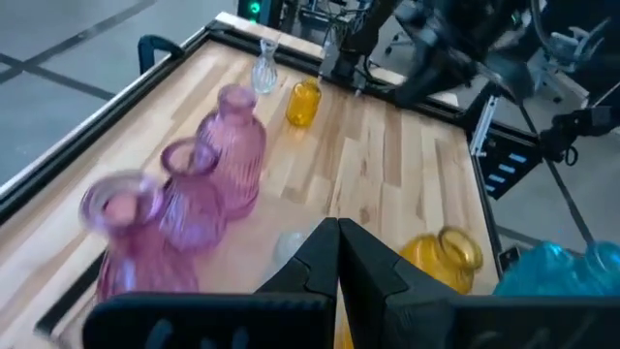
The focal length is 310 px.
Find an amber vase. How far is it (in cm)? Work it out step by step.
Position in the image: (304, 101)
Edge pixels: (297, 126), (311, 78)
Apparent size = √((311 - 297)² + (126 - 78)²) = 50 px
Real size ≈ 10.4 cm
Distance = focal length · real size / apparent size = 310 · 10.4 / 50 = 64.5 cm
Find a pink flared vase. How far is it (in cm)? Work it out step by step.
Position in the image: (195, 214)
Edge pixels: (193, 138), (193, 249)
Apparent size = 249 - 138 = 111 px
Real size ≈ 8.8 cm
Distance = focal length · real size / apparent size = 310 · 8.8 / 111 = 24.6 cm
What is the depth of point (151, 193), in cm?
15.1
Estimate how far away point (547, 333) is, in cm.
3.6
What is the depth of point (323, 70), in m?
0.827
